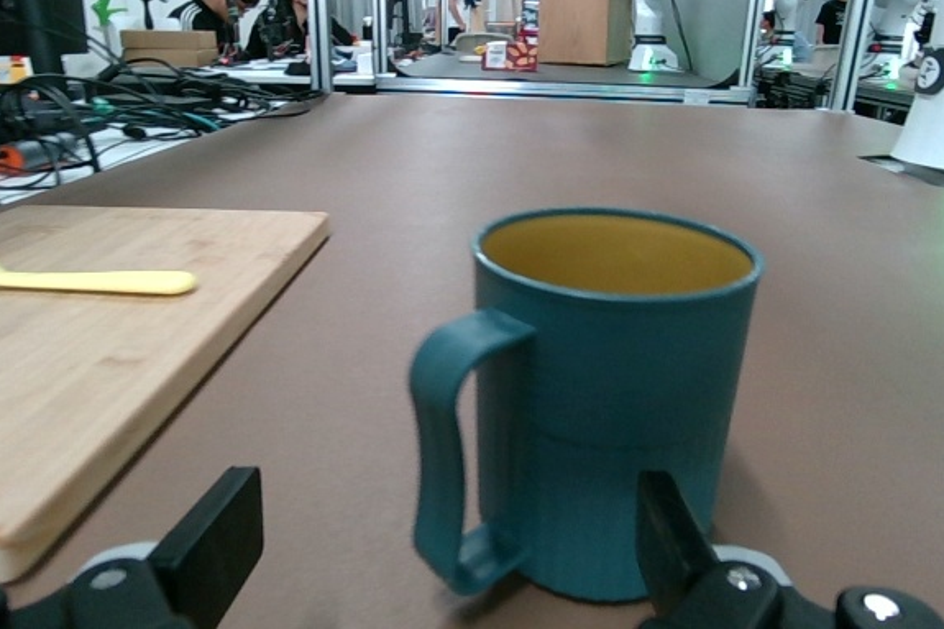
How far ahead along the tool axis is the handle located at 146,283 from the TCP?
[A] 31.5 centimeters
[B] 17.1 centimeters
[B]
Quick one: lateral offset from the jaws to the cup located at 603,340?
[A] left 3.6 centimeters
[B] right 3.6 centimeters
[B]
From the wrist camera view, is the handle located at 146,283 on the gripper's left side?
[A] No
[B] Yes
[B]
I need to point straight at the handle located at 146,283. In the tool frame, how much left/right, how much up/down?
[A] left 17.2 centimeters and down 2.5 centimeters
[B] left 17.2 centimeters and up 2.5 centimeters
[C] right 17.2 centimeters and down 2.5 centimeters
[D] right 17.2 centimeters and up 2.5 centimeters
[B]
